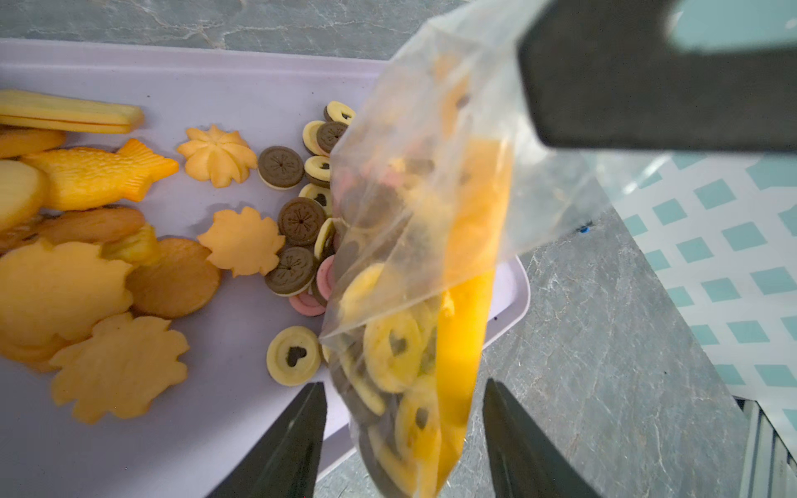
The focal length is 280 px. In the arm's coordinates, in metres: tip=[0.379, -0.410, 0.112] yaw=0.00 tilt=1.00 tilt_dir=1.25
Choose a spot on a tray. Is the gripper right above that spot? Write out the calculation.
Tray: at (164, 453)
Going straight down, the gripper lands at: (402, 399)
Gap right in the picture: about -0.078 m
Gap up in the picture: about -0.022 m
Picture right, in the arm's axes = (cos(yaw), sin(yaw)) = (cos(0.00), sin(0.00)) = (1.000, 0.000)
Picture up, in the arm's axes = (-sin(yaw), cos(yaw)) = (0.000, 1.000)
Move = gap right * picture right + gap up * picture up = -0.078 * (1.000, 0.000) + (-0.022) * (0.000, 1.000) = (-0.078, -0.022) m
Goal = tip + move = (0.379, -0.410) + (-0.078, -0.022) = (0.301, -0.432) m
Distance to move = sqrt((-0.078)^2 + (-0.022)^2) = 0.081 m
Lined up (within 0.02 m)? 0.081 >= 0.02, so no
